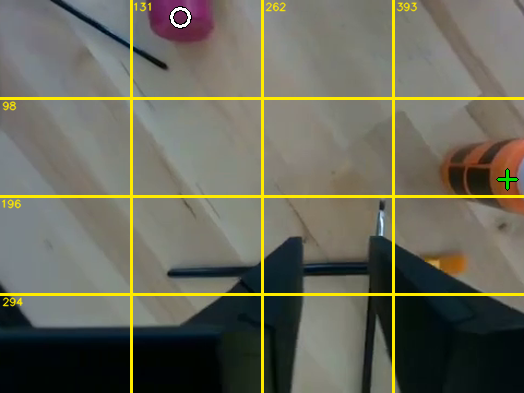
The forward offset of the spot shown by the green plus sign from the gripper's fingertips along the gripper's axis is 1.5 inches.
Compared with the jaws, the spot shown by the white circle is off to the left.
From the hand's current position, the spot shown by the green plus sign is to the right.
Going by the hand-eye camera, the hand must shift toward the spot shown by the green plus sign up.
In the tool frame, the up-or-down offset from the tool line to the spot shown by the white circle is 3.0 inches up.
